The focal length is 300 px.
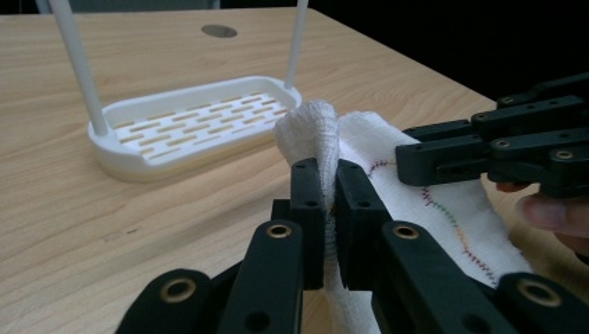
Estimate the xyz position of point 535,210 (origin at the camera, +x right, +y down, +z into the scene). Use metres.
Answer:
(0.121, 0.022, 0.150)

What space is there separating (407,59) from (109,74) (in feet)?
1.367

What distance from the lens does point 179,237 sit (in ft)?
0.582

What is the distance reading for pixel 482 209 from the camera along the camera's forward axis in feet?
0.488

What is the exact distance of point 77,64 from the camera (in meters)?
0.162

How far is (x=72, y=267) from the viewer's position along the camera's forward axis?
0.505 ft

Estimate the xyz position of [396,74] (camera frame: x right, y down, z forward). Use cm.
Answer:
(14.4, -13.1, 42.5)

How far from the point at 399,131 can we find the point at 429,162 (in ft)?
0.078

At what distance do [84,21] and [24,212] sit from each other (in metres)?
0.302

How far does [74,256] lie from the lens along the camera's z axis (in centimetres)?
15.8

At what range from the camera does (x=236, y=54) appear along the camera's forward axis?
37.6 centimetres

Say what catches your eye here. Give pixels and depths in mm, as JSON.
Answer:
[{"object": "cloth", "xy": [445, 209], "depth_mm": 151}]

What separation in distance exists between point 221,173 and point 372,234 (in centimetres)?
16.7

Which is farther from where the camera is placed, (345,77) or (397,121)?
(345,77)

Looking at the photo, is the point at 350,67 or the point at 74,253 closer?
the point at 74,253

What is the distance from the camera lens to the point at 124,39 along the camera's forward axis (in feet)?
1.154

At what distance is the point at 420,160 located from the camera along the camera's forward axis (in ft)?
0.473

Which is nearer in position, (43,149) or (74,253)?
(74,253)
